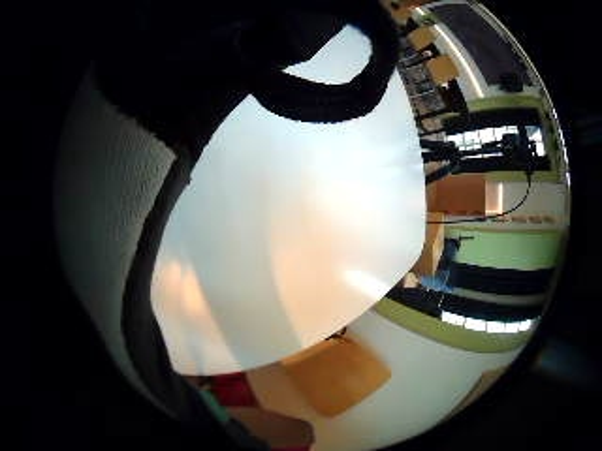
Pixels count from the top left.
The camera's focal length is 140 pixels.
(1) the depth at the point at column 300, row 254? Report lengths in inches. Just the number.
Solution: 5.1
(2) Is the camera closer to the point at column 251, row 269 than to the point at column 326, row 279?
Solution: Yep.
(3) Would you say the point at column 309, row 198 or the point at column 339, row 243 is farther from the camera?
Solution: point at column 339, row 243
(4) Let me check the distance from the point at column 326, row 279 to the point at column 309, row 198. Report lengths in inches. Just the number.
Solution: 3.6
(5) Depth estimate for the point at column 318, row 322, please. Report lengths in inches. Just the number.
Solution: 6.0
(6) Find the depth of the point at column 311, row 254. Report lengths in inches. Just the number.
Solution: 5.4
(7) Find the distance between the point at column 311, row 254 and the point at column 251, row 269. Report lengths in inches. Just the number.
Solution: 2.3
